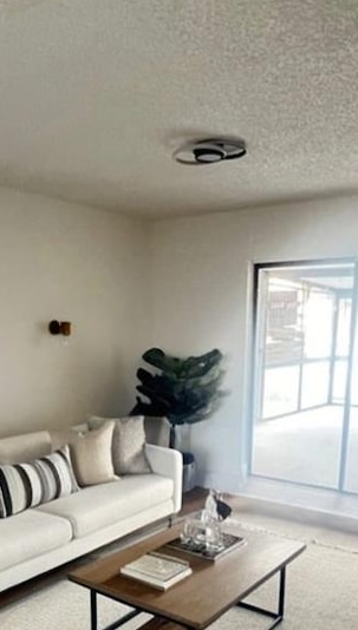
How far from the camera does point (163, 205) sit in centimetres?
478

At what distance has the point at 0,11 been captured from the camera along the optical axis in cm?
144

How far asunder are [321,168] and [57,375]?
2431 mm

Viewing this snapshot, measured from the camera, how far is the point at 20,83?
7.65 feet

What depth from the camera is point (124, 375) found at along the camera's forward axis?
5125 millimetres

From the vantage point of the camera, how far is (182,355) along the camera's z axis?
5.26 meters

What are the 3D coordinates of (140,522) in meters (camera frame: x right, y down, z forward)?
(-0.27, 1.44, 3.51)

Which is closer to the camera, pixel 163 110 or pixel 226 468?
pixel 163 110

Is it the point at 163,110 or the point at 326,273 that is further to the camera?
the point at 326,273

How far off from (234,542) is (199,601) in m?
0.62

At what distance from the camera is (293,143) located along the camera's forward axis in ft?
10.5

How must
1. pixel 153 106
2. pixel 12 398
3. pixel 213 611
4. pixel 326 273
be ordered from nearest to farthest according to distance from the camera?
1. pixel 213 611
2. pixel 153 106
3. pixel 12 398
4. pixel 326 273

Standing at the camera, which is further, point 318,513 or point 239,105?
point 318,513

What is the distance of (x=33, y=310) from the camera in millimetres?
4223

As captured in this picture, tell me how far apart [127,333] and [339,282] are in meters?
1.95

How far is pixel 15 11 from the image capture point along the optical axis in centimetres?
144

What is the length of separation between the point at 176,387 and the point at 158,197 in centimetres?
152

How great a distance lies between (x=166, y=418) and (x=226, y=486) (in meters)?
0.92

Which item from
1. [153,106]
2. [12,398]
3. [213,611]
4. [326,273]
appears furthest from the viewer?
[326,273]

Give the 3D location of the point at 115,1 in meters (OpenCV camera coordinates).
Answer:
(-0.19, -0.87, 1.79)

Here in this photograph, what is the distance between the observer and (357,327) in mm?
4642

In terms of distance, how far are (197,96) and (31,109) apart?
2.42 ft

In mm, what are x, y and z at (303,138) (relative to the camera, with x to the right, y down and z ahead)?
(627, -854, 3114)
